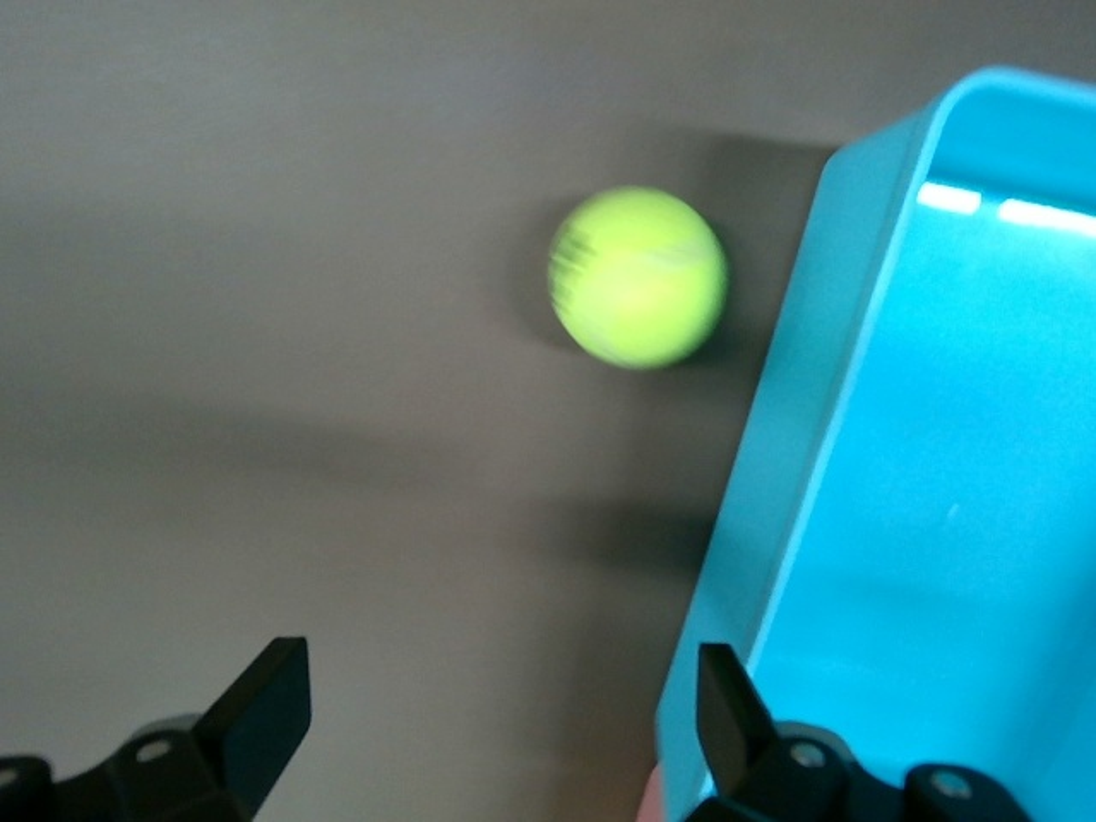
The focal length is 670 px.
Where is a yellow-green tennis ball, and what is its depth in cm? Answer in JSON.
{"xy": [637, 269], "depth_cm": 22.4}
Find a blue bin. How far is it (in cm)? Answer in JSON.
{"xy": [899, 572], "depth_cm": 32.7}
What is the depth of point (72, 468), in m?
0.315
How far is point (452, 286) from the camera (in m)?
0.288
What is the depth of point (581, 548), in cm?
32.5
